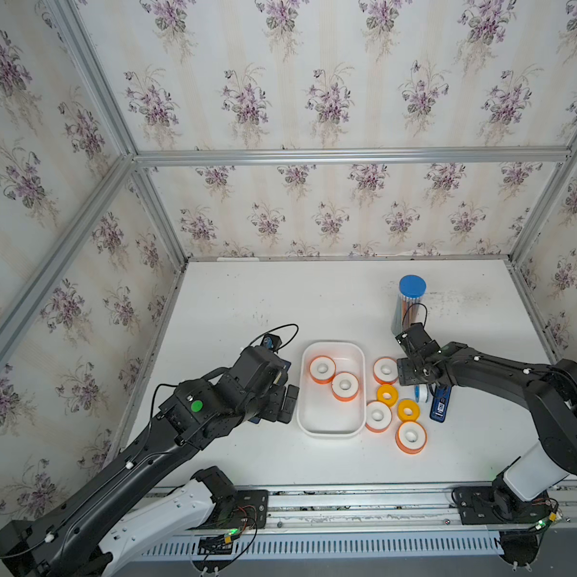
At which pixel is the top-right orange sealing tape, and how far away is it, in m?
(344, 385), 0.926 m
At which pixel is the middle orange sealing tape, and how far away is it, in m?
(322, 369), 0.950 m
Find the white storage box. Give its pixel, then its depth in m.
(332, 388), 0.901 m
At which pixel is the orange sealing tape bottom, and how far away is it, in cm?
(411, 437), 84.5 cm
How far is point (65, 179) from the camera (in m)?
0.749
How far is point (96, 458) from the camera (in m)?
0.833
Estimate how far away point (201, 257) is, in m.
1.257
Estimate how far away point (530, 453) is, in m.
0.573
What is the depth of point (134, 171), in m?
0.959
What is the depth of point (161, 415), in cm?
45.9
